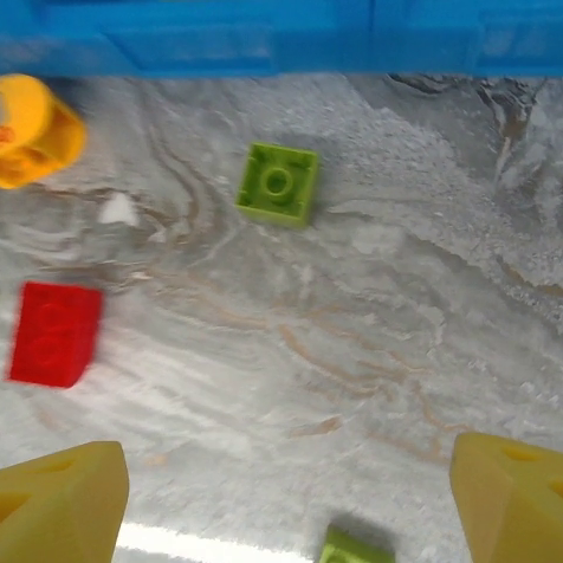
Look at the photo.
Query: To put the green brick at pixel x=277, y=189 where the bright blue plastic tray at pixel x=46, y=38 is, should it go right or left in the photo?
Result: left
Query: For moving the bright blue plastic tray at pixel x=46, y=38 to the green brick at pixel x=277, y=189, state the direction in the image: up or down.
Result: down
